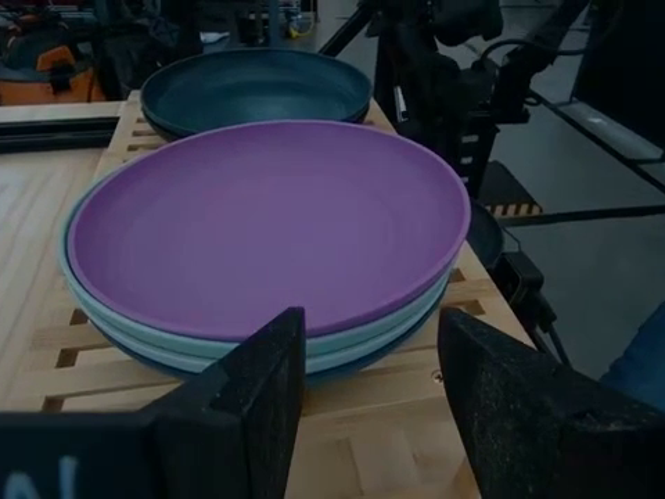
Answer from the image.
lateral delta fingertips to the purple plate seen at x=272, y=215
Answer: About 50 mm to the left.
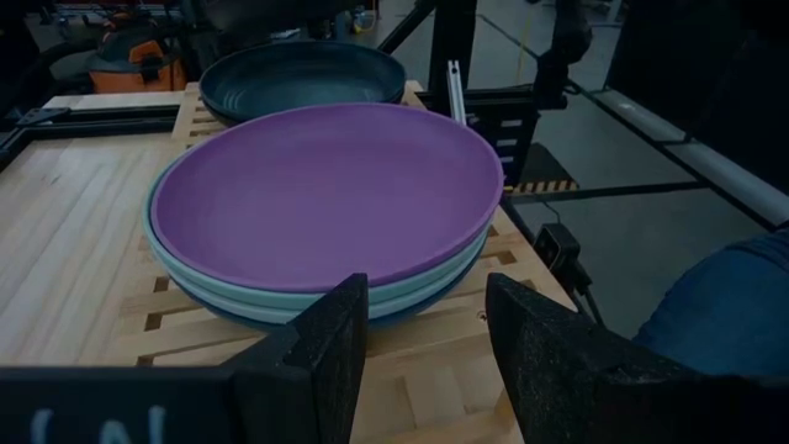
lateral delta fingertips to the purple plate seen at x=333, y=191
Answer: About 54 mm to the left.
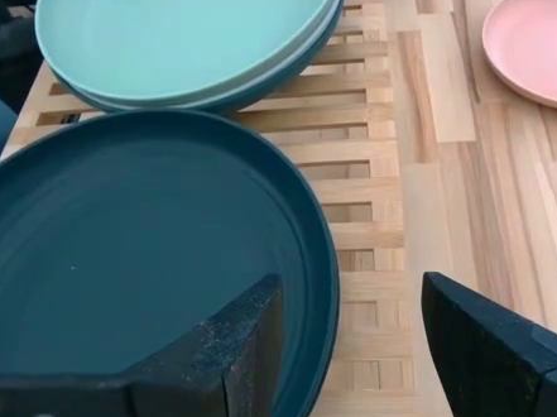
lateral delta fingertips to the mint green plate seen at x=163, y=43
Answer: About 105 mm to the left.
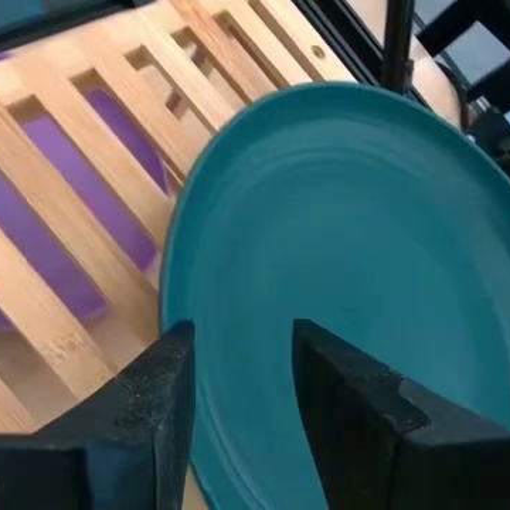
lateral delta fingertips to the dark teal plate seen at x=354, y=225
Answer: About 50 mm to the right.
